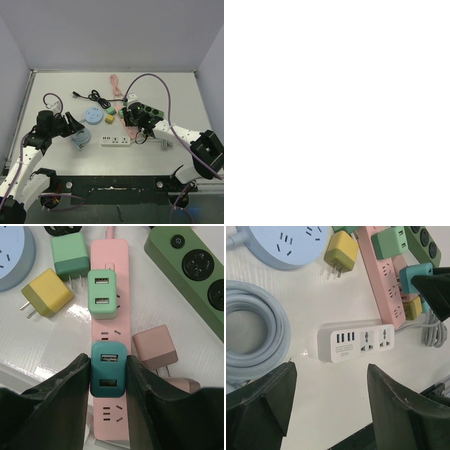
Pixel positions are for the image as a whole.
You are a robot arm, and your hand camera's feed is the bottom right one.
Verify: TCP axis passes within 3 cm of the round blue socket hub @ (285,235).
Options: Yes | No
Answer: No
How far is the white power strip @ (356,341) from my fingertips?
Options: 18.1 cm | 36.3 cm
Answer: 18.1 cm
